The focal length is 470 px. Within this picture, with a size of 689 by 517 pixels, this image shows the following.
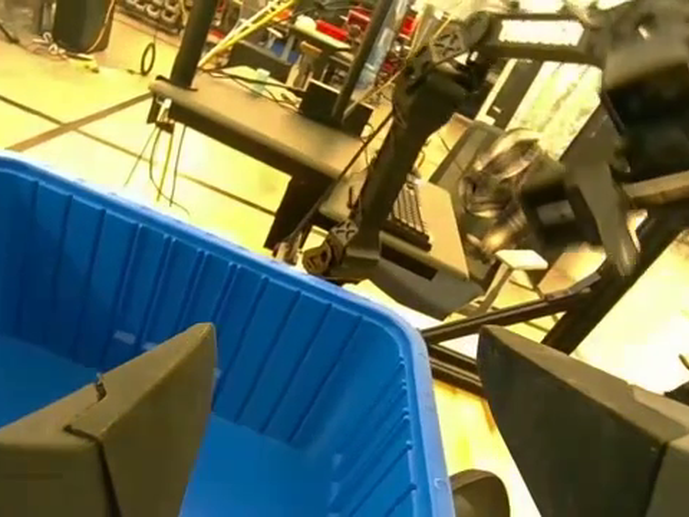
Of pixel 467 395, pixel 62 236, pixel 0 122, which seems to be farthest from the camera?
pixel 0 122

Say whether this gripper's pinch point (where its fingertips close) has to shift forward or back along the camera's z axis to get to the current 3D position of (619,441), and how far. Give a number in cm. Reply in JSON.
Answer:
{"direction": "back", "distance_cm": 4.2}

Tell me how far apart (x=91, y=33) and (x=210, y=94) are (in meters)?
3.565

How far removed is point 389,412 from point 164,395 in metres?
0.360

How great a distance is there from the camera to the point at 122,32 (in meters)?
4.421

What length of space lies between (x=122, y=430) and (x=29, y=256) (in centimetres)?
45.7

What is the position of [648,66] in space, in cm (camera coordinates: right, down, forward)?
(17.5, -11.1, 28.4)

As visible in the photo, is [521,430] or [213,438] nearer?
[521,430]

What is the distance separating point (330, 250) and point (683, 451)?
1.985ft

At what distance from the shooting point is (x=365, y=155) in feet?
3.592

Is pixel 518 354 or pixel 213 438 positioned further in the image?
pixel 213 438

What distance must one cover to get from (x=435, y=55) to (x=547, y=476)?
21.23 inches

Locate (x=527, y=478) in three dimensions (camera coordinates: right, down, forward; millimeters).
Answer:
(35, 42, 91)

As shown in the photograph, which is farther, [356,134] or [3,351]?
[356,134]

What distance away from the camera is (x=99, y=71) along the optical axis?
363.4cm

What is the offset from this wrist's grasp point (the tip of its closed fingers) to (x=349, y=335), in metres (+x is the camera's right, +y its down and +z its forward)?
(0.003, 0.056, 0.352)

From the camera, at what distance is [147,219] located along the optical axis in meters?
0.413

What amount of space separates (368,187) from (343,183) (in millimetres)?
329

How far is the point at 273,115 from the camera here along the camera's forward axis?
1069 mm

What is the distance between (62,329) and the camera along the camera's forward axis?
0.458 metres

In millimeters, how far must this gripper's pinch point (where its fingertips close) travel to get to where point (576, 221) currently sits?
290

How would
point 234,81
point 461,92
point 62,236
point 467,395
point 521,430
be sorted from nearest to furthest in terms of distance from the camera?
point 521,430
point 62,236
point 461,92
point 467,395
point 234,81

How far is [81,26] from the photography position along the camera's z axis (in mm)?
3582

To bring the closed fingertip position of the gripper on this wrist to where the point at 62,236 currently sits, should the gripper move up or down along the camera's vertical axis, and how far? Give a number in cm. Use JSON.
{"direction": "up", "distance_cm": 4.1}

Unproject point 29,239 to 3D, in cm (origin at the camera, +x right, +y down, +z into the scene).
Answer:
(-30.0, -1.9, 41.7)

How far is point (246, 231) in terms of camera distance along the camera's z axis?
2520mm

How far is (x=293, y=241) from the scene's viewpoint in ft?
2.788
